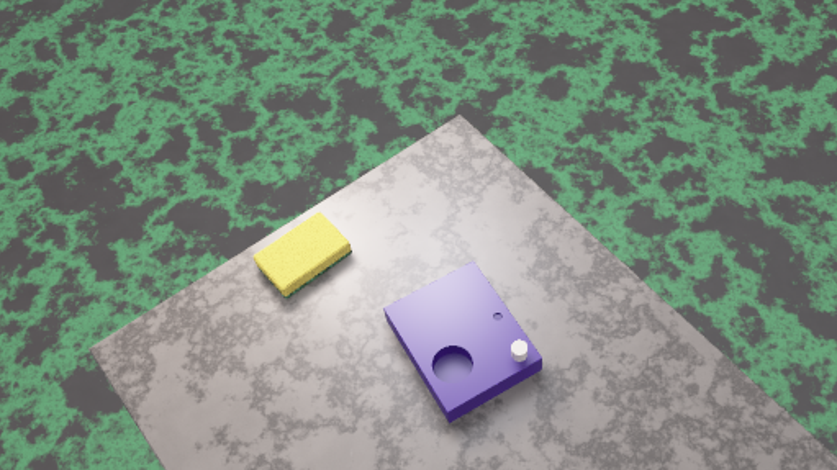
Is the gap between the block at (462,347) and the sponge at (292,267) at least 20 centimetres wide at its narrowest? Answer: No.
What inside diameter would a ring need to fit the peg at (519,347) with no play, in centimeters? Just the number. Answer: 2
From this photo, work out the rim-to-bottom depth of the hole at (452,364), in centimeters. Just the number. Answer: 2
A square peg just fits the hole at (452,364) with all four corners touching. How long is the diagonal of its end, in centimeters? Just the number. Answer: 5
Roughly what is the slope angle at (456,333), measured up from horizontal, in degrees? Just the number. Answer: 0
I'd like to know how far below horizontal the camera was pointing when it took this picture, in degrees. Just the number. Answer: 56
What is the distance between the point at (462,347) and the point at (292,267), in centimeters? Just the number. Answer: 24
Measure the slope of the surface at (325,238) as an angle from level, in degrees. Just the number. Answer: 0
